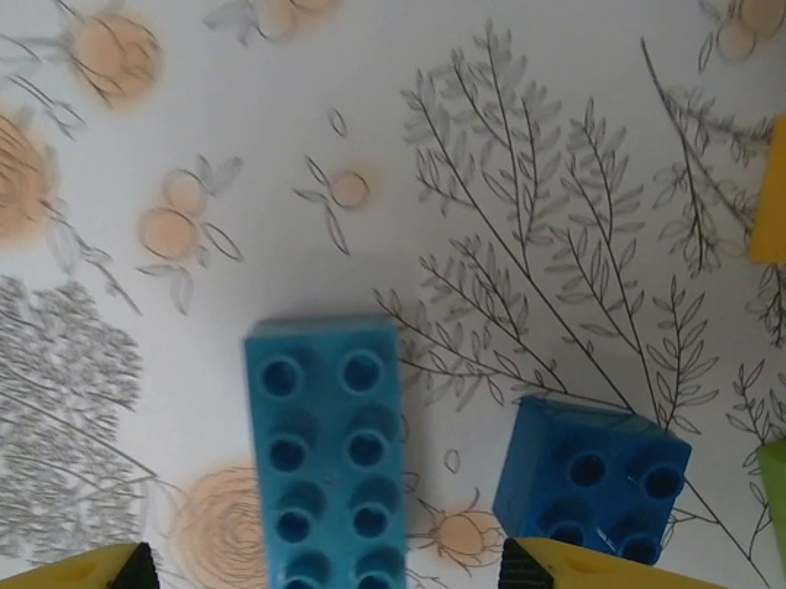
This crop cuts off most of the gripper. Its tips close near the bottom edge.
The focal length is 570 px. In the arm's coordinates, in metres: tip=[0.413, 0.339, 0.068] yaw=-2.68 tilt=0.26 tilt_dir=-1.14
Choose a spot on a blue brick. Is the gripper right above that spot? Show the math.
Blue brick: pixel (323, 376)
Where the gripper would land: (326, 494)
Error right in the picture ≈ -0.001 m
Error up in the picture ≈ 0.026 m
Picture right, in the arm's axes = (cos(yaw), sin(yaw)) = (cos(-2.68), sin(-2.68)) = (-0.895, -0.445)
Picture up, in the arm's axes = (-sin(yaw), cos(yaw)) = (0.445, -0.895)
Move = error right · picture right + error up · picture up = -0.001 · (-0.895, -0.445) + 0.026 · (0.445, -0.895) = (0.012, -0.023) m
Goal = tip + move = (0.413, 0.339) + (0.012, -0.023) = (0.425, 0.316) m
Length of the move = √(0.012² + (-0.023)²) = 0.026 m
Lined up (within 0.02 m)? 0.026 ≥ 0.02, so no
